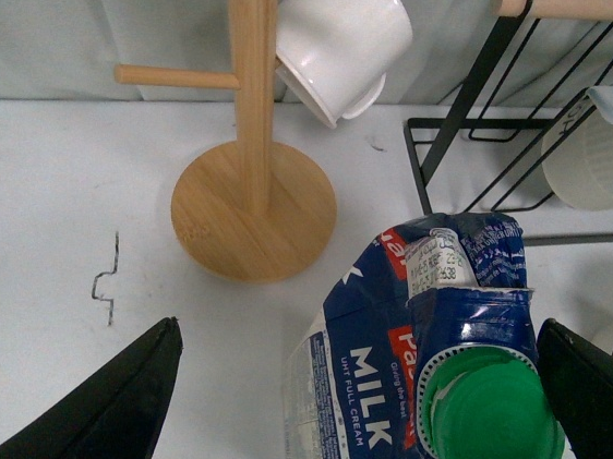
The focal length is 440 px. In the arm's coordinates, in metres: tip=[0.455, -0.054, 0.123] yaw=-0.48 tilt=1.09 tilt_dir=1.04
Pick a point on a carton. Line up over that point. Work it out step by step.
Carton: at (365, 400)
Spot straight below the gripper: (289, 428)
Error right in the image ≈ 0.025 m
Error up in the image ≈ 0.000 m
Image right, in the arm's axes = (cos(yaw), sin(yaw)) = (cos(-0.48), sin(-0.48)) = (0.887, -0.462)
Image up, in the arm's axes = (-sin(yaw), cos(yaw)) = (0.462, 0.887)
Move = error right · image right + error up · image up = 0.025 · (0.887, -0.462) + 0.000 · (0.462, 0.887) = (0.022, -0.012) m
Goal = tip + move = (0.455, -0.054) + (0.022, -0.012) = (0.477, -0.066) m
Length of the move = √(0.022² + (-0.012)²) = 0.025 m
Lined up to begin with (within 0.02 m)? 0.025 ≥ 0.02, so no
